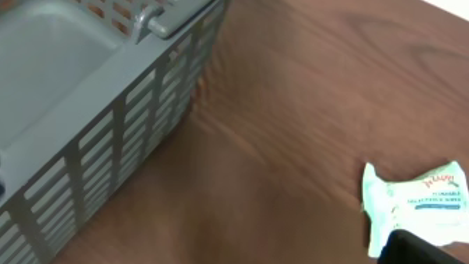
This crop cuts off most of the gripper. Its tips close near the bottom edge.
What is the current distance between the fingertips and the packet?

0.411 meters.

